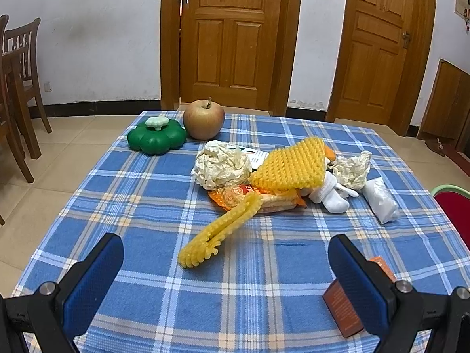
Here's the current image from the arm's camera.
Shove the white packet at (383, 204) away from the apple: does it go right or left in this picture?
right

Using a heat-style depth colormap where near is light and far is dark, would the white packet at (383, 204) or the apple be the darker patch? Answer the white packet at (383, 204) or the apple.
the apple

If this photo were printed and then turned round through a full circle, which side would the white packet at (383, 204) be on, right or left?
right

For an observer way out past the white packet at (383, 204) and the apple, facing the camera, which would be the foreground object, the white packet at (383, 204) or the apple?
the apple

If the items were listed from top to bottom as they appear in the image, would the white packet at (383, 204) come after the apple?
yes

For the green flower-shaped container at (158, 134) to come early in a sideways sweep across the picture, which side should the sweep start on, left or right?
left

